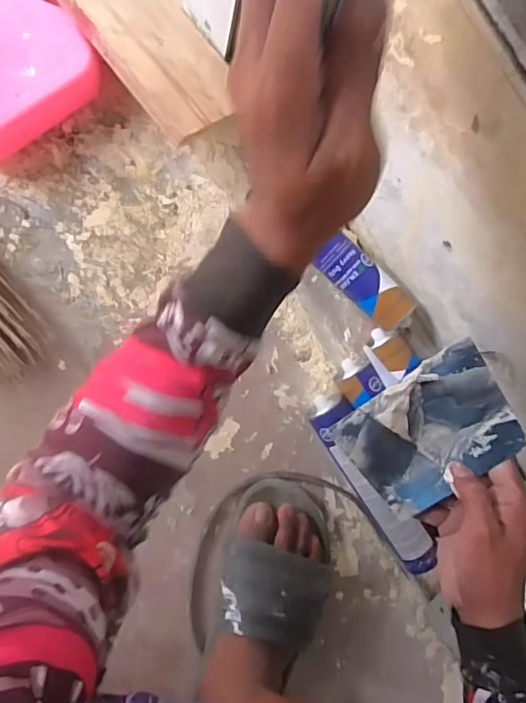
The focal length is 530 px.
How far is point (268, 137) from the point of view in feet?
0.719

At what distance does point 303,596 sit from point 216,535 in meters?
0.113

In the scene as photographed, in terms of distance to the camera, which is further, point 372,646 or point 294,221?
point 372,646

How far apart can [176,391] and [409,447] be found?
0.789ft

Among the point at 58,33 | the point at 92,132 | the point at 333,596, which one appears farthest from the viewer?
the point at 333,596

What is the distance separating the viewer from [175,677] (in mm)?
589

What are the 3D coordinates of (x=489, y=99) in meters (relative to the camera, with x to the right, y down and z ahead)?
(0.139, -0.154, 0.319)

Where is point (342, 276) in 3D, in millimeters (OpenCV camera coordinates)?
(84, -79, 556)

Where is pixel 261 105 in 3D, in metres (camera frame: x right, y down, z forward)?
(-0.001, -0.099, 0.210)

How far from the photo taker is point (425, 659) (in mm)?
636

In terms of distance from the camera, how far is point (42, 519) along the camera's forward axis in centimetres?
28.5

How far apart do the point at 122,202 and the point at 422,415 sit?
378mm

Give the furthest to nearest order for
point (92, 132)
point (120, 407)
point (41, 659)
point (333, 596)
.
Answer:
point (333, 596), point (92, 132), point (120, 407), point (41, 659)

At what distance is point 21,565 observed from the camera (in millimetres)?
260

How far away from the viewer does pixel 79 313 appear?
564mm

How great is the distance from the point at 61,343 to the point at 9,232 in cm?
12.7

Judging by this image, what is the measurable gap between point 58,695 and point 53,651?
0.017 metres

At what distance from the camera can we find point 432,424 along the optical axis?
0.451 meters

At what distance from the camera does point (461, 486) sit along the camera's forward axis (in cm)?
42.1

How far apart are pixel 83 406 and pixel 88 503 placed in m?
0.056

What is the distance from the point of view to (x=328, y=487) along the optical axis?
2.008 feet

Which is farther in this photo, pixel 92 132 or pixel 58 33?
pixel 92 132

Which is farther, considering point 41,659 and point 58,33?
point 58,33
